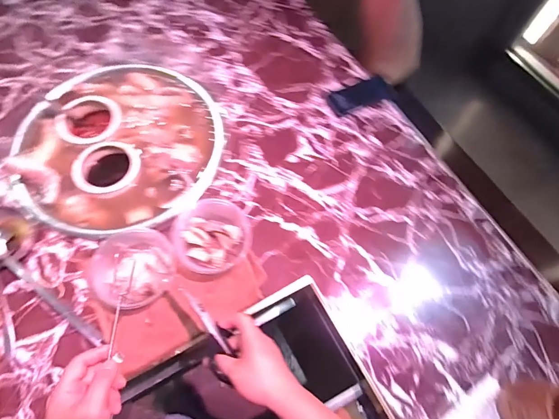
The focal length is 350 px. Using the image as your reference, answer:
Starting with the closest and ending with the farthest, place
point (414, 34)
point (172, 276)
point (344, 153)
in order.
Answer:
point (172, 276) → point (344, 153) → point (414, 34)

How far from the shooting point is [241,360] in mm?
447

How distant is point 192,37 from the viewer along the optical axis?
35.33 inches

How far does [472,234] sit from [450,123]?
1.786m

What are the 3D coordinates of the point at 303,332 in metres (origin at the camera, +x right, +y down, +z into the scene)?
(0.094, 0.489, 1.369)

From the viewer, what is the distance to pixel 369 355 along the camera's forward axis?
23.66 inches

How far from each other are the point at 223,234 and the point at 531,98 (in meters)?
1.885

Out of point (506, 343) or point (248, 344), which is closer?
point (248, 344)

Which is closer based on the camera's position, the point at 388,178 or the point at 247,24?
the point at 388,178

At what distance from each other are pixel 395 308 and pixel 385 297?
0.025 m

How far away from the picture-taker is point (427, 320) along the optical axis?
0.621 m

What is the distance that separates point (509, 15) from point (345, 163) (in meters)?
1.633

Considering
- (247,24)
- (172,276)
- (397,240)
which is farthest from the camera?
(247,24)

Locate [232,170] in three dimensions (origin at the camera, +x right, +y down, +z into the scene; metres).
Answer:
(-0.101, -0.084, 0.739)

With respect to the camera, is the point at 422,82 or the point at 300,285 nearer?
the point at 300,285

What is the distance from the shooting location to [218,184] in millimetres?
725

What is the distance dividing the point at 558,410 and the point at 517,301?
0.199 m

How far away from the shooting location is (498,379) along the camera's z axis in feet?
1.919

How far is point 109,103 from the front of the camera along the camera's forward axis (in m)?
0.770

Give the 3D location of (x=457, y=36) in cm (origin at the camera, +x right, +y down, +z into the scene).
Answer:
(99.7, -96.9, 193.1)

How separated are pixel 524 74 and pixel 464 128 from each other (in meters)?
0.443

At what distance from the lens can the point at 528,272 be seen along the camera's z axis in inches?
25.96

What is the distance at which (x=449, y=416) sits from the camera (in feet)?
1.844
